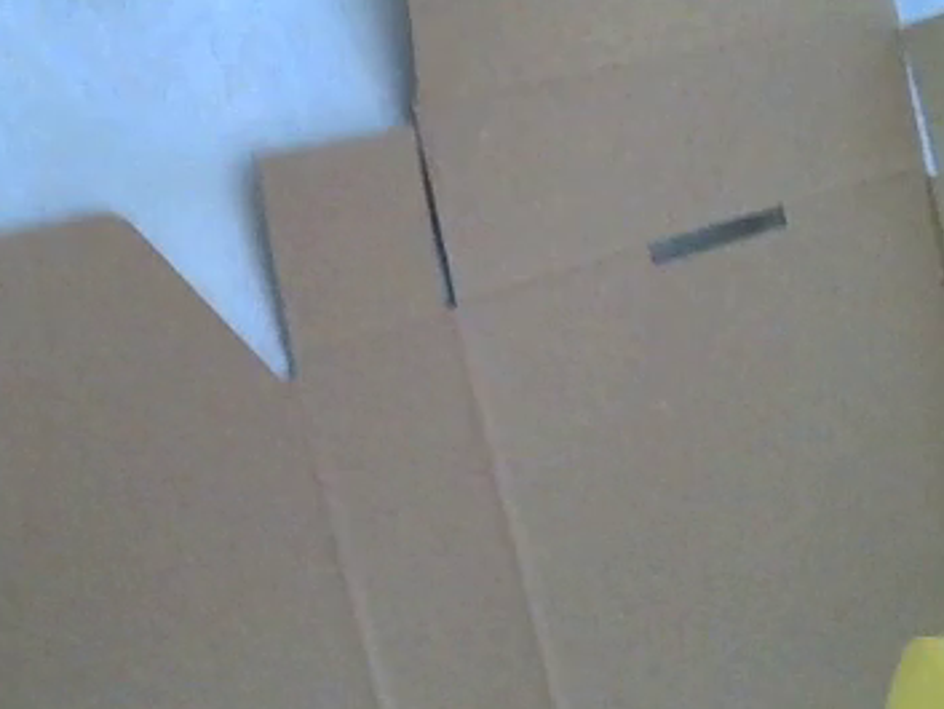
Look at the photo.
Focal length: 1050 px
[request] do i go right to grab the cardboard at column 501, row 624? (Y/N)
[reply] Y
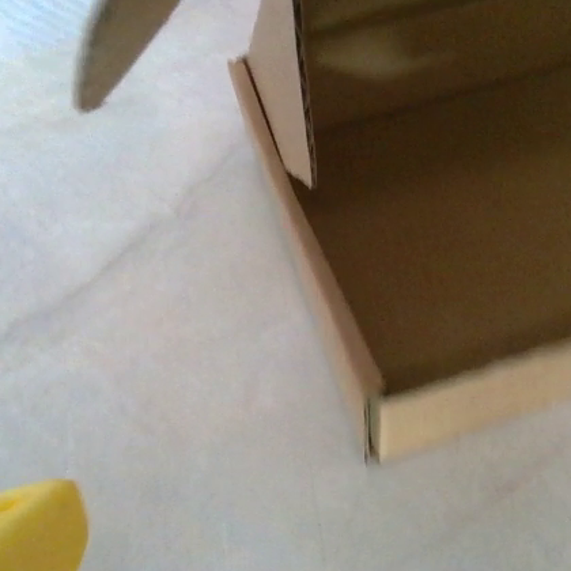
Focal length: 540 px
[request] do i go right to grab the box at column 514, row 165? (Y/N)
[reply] Y
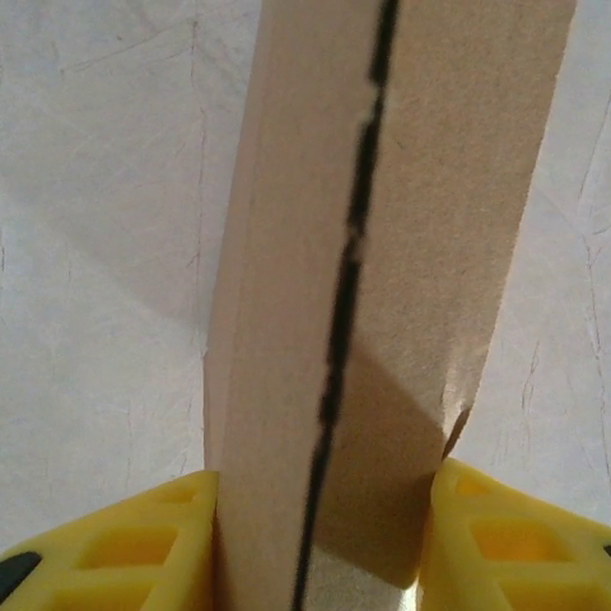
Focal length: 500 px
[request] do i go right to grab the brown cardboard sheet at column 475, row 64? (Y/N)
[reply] Y
